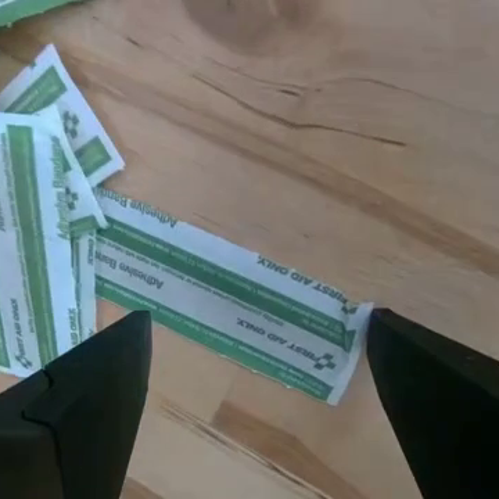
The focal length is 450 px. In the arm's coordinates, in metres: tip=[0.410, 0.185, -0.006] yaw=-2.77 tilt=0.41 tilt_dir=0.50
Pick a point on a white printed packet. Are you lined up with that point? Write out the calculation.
White printed packet: pixel (277, 320)
Where the gripper would land: (281, 302)
Gap right in the image ≈ -0.002 m
Gap up in the image ≈ -0.007 m
Image right, in the arm's axes = (cos(yaw), sin(yaw)) = (cos(-2.77), sin(-2.77)) = (-0.932, -0.363)
Image up, in the arm's axes = (-sin(yaw), cos(yaw)) = (0.363, -0.932)
Move = gap right · image right + gap up · image up = -0.002 · (-0.932, -0.363) + (-0.007) · (0.363, -0.932) = (-0.001, 0.007) m
New position = tip + move = (0.410, 0.185) + (-0.001, 0.007) = (0.409, 0.192) m
Distance to move = √((-0.001)² + 0.007²) = 0.007 m
Lined up (within 0.02 m)? 0.007 < 0.02, so yes
